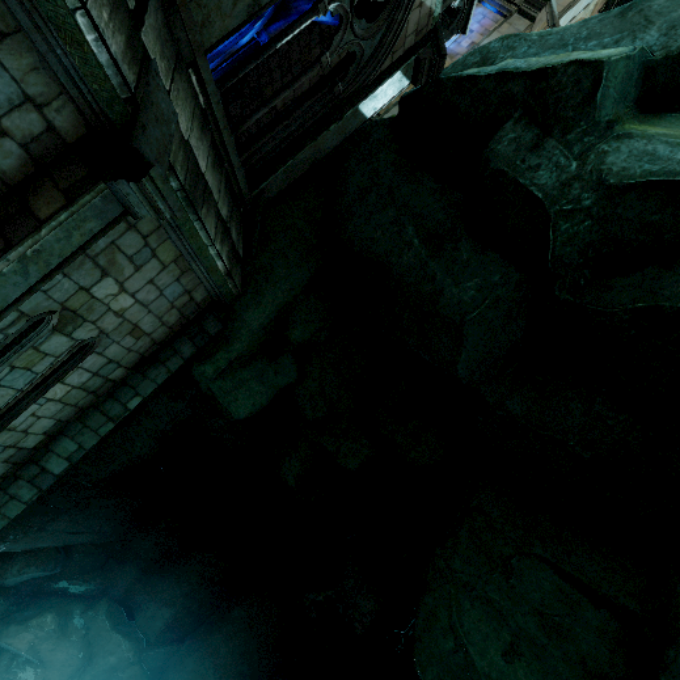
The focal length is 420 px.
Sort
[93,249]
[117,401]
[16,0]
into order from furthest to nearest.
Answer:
[117,401]
[93,249]
[16,0]

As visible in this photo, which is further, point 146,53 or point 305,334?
point 305,334

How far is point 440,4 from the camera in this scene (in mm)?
8505

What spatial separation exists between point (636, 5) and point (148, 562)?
59.6 ft

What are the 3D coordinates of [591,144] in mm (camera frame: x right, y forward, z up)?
(2839, 5062, 2199)

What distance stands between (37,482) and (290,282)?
225 inches

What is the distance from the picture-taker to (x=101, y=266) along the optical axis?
207 inches

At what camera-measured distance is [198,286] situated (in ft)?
23.6

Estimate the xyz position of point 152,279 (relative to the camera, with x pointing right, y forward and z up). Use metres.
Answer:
(-2.81, 6.17, 0.88)

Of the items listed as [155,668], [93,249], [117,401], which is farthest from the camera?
[155,668]

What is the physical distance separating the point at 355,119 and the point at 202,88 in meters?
3.89

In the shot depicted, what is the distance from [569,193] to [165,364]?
6.73 meters

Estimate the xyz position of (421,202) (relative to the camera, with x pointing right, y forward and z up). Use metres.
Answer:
(1.25, 6.80, 2.14)

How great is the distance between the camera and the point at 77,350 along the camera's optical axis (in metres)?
6.10

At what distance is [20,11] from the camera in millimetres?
3096

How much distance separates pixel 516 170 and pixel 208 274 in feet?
15.3

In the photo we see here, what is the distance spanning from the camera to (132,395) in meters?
7.43

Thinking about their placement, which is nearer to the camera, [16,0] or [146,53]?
[16,0]

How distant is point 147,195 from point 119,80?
0.96m

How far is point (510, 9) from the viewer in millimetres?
14284

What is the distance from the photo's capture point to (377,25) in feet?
25.8

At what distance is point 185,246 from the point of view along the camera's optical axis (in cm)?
612

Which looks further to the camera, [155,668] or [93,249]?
[155,668]
